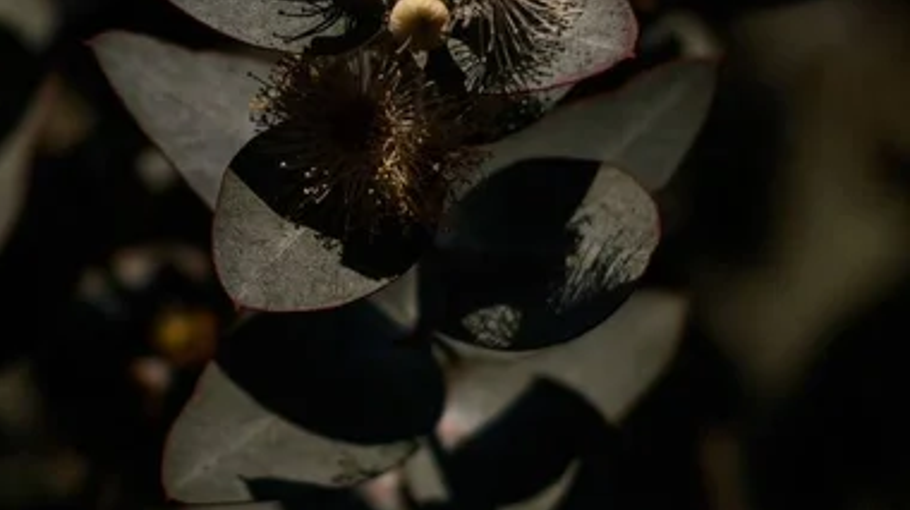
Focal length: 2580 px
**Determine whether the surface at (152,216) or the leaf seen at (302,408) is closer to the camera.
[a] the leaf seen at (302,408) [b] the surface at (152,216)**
a

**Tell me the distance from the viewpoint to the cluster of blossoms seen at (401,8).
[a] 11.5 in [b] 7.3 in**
a

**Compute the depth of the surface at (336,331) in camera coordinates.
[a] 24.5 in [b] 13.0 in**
b

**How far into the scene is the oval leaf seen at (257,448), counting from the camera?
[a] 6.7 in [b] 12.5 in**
b

